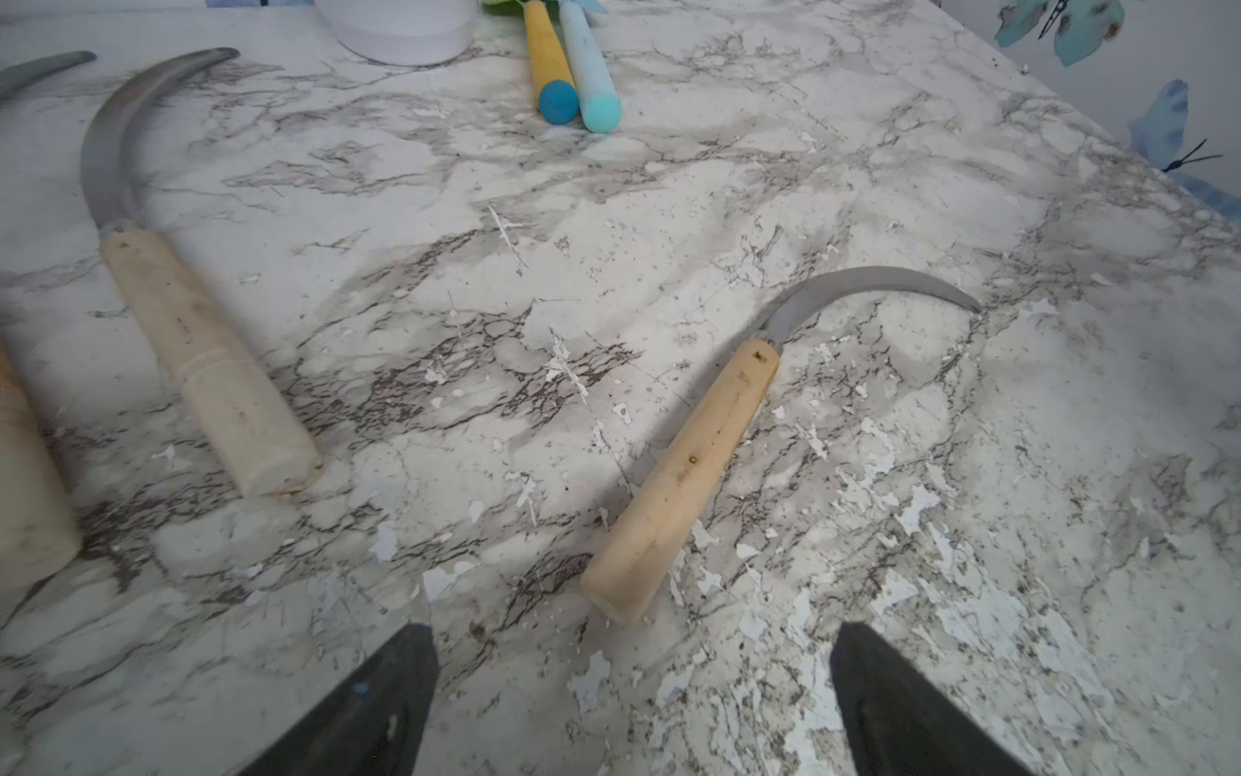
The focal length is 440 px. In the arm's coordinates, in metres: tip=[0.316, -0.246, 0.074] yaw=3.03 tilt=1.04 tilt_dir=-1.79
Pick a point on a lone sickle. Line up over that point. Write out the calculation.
Lone sickle: pixel (686, 469)
Spot straight below the gripper: (596, 657)
Gap right in the picture: about 0.028 m
Gap up in the picture: about 0.053 m
Picture right, in the arm's axes = (cos(yaw), sin(yaw)) = (cos(3.03), sin(3.03)) = (-0.994, 0.111)
Picture up, in the arm's axes = (-sin(yaw), cos(yaw)) = (-0.111, -0.994)
Move = gap right * picture right + gap up * picture up = 0.028 * (-0.994, 0.111) + 0.053 * (-0.111, -0.994) = (-0.034, -0.050) m
Goal = tip + move = (0.316, -0.246) + (-0.034, -0.050) = (0.282, -0.296) m
Distance to move = sqrt((-0.034)^2 + (-0.050)^2) = 0.060 m
Lined up already (within 0.02 m)? 0.060 >= 0.02, so no
